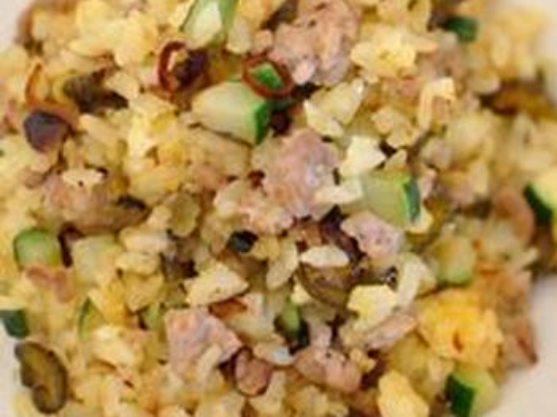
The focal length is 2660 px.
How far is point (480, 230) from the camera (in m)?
0.583
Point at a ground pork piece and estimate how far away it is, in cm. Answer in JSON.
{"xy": [89, 205], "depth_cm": 55.0}
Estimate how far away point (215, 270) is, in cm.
54.3
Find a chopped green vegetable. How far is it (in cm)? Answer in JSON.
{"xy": [234, 111], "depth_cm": 54.1}
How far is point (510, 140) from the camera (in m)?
0.596
